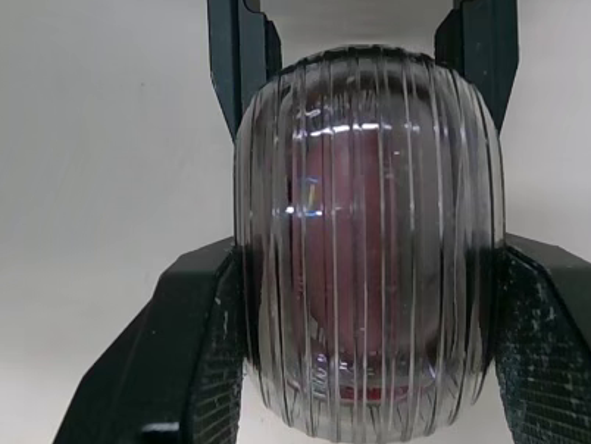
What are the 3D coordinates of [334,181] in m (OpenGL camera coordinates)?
(0.006, 0.006, -0.082)

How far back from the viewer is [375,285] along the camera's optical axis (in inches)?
3.21

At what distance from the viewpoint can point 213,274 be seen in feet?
0.262

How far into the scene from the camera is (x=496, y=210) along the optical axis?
88 millimetres

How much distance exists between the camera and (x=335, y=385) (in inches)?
3.39

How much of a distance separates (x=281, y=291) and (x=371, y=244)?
0.015 m

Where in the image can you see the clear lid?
(368, 194)

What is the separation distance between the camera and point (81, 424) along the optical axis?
6.1cm

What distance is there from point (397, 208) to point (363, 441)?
0.038m

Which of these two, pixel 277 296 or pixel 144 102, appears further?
pixel 144 102

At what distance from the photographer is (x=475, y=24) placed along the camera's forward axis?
0.125 metres

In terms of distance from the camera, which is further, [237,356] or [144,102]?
[144,102]

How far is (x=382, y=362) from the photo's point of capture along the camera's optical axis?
0.084 metres

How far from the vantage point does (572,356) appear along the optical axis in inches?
2.55

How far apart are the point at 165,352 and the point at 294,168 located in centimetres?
3.3

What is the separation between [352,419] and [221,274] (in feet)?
0.102

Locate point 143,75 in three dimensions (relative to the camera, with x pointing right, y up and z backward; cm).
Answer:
(-5.1, 4.9, -19.1)
